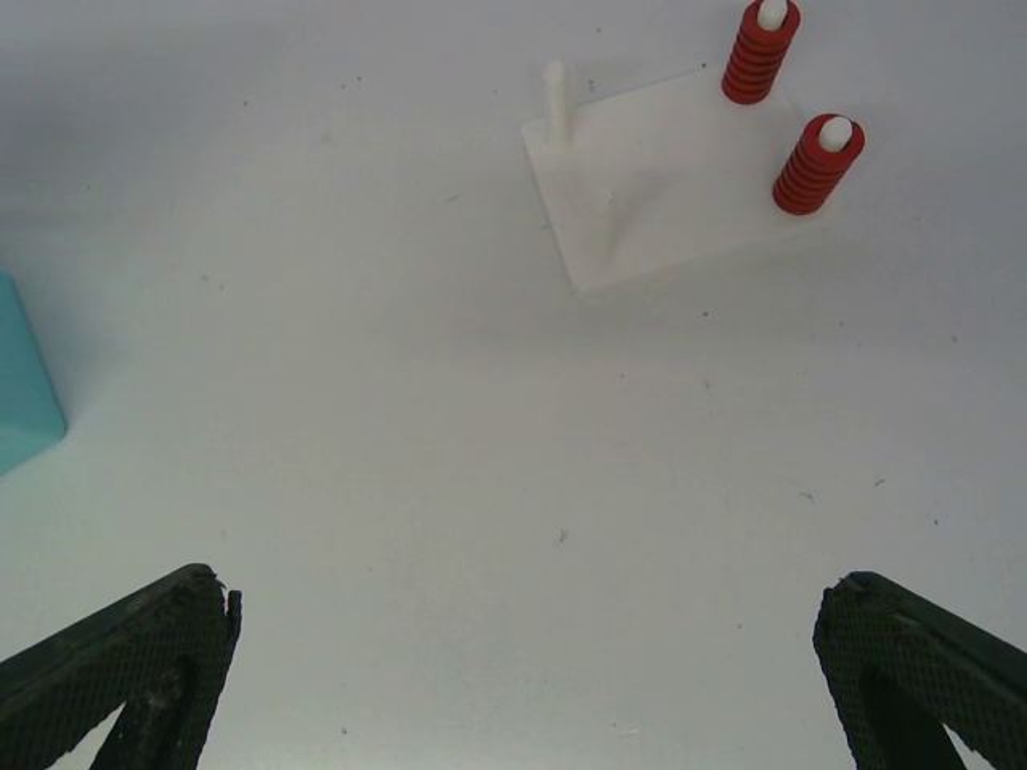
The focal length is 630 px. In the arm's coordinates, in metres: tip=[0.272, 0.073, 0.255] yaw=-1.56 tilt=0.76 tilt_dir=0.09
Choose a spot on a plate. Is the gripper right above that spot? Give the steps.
Plate: pixel (674, 193)
Where the gripper would land: (554, 589)
Offset right in the picture ≈ 0.077 m
Offset up in the picture ≈ 0.222 m
Picture right, in the arm's axes = (cos(yaw), sin(yaw)) = (cos(-1.56), sin(-1.56)) = (0.011, -1.000)
Picture up, in the arm's axes = (-sin(yaw), cos(yaw)) = (1.000, 0.011)
Move = offset right × picture right + offset up × picture up = 0.077 × (0.011, -1.000) + 0.222 × (1.000, 0.011) = (0.223, -0.075) m
Goal = tip + move = (0.272, 0.073) + (0.223, -0.075) = (0.495, -0.002) m
Distance to move = √(0.223² + (-0.075)²) = 0.235 m
Lined up (within 0.02 m)? 0.235 ≥ 0.02, so no
